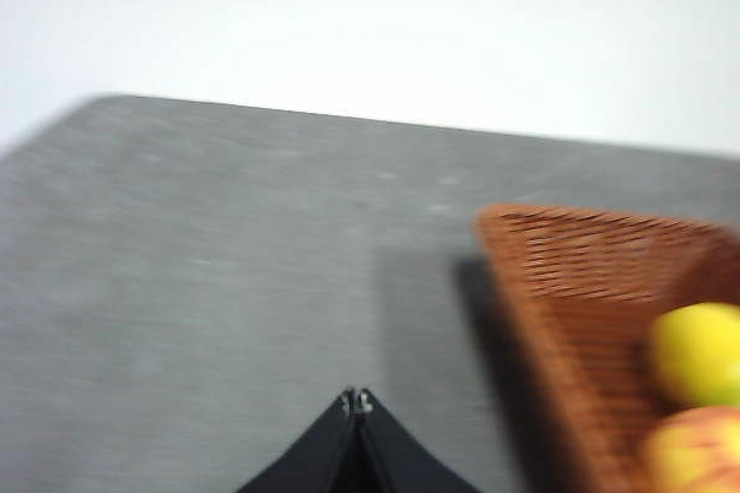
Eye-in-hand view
1. Would an arrow drawn from the gripper pointing away from the lemon at <698, 355> aim to the left or right?
Left.
2. Does the basket at <568, 294> appear somewhere other than right of the photo's centre?
No.
3. Does the part of the basket at <568, 294> fall inside the right half of the frame?
Yes.
